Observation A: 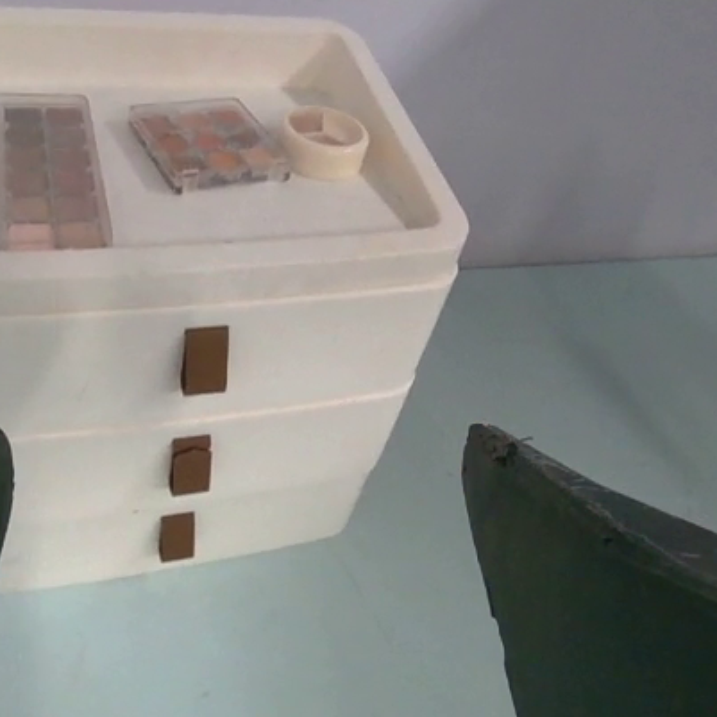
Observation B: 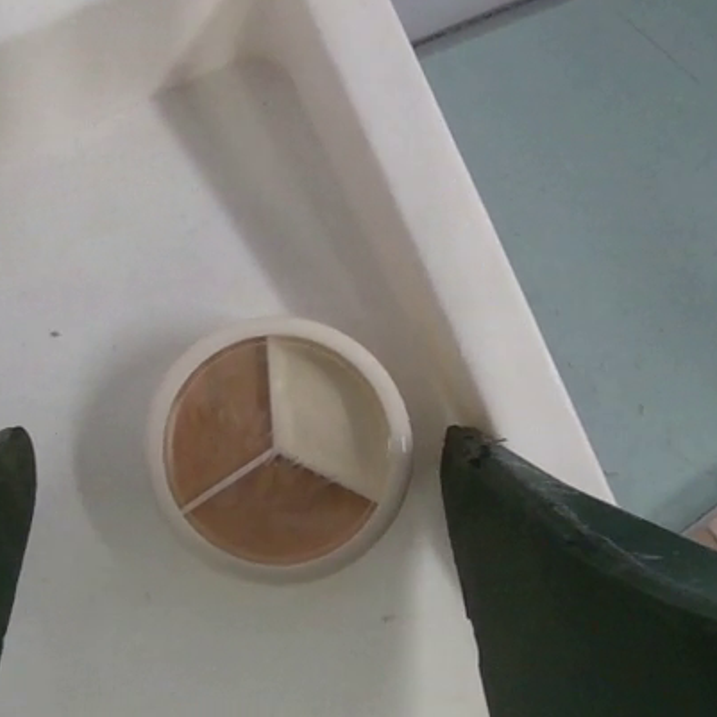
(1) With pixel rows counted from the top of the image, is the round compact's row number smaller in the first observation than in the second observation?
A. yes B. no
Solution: A.
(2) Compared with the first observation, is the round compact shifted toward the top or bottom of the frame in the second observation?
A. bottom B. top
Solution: A.
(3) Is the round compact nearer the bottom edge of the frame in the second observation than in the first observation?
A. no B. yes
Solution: B.
